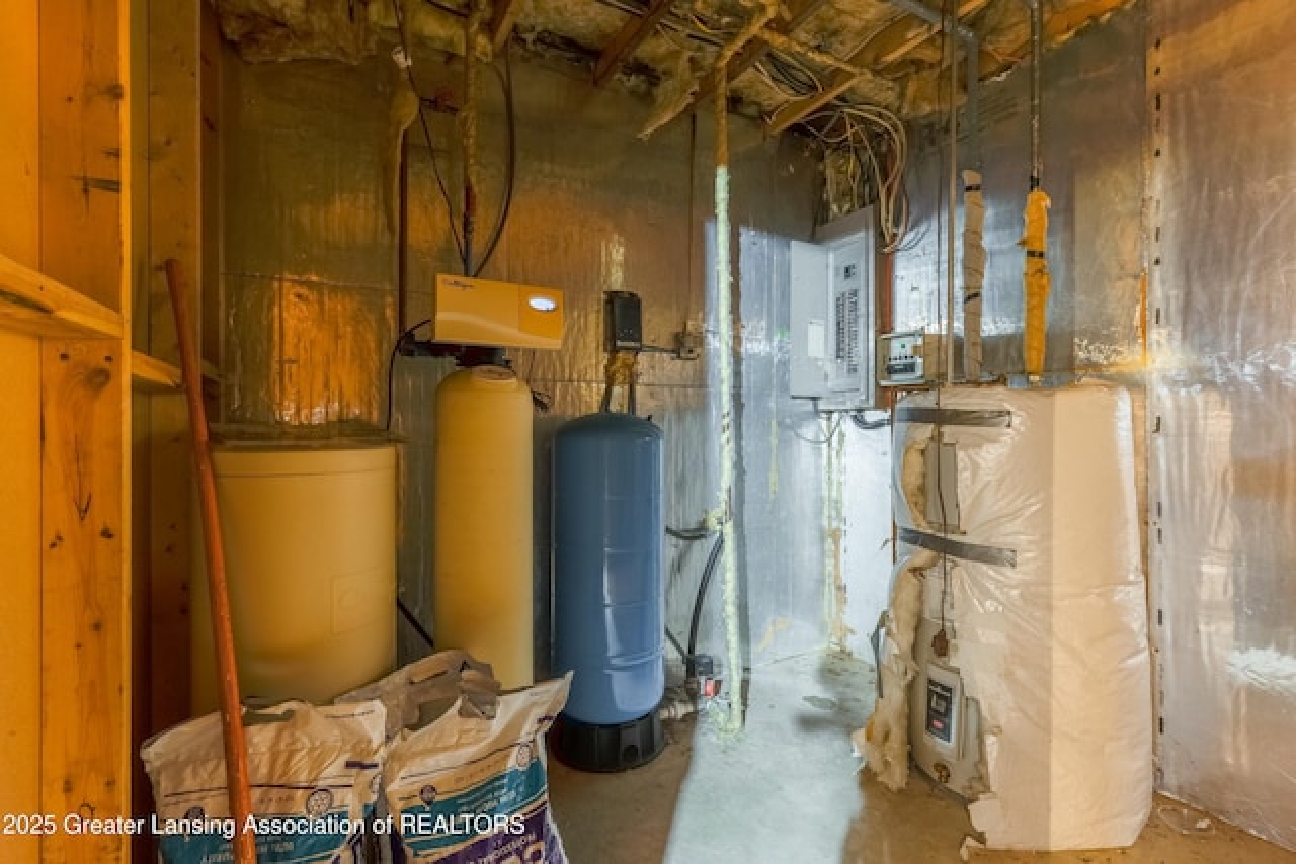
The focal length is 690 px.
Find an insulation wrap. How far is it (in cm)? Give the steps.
Position in the image: (1045, 608)
Opposite edges: (1013, 393), (1078, 846)
Size in pixels = √((1078 - 1013)² + (846 - 393)²) = 458 px
Real size ≈ 127.3 cm
Depth = focal length · real size / size in pixels = 690 · 127.3 / 458 = 191.8 cm
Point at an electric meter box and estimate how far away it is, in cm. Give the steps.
Position in the image: (835, 314)
Opposite edges: (831, 409), (839, 219)
Size in pixels = √((839 - 831)² + (409 - 219)²) = 190 px
Real size ≈ 87.2 cm
Depth = focal length · real size / size in pixels = 690 · 87.2 / 190 = 316.7 cm
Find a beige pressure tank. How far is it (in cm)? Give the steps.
Position in the image: (484, 521)
Opposite edges: (480, 367), (505, 686)
Size in pixels = √((505 - 480)² + (686 - 367)²) = 320 px
Real size ≈ 96.9 cm
Depth = focal length · real size / size in pixels = 690 · 96.9 / 320 = 208.9 cm
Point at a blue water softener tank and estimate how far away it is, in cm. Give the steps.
Position in the image: (608, 591)
Opposite edges: (608, 413), (608, 769)
Size in pixels = 769 - 413 = 356 px
Real size ≈ 119.1 cm
Depth = focal length · real size / size in pixels = 690 · 119.1 / 356 = 230.8 cm
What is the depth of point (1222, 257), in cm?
205.1
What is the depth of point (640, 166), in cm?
285.6
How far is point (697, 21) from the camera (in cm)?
243.4
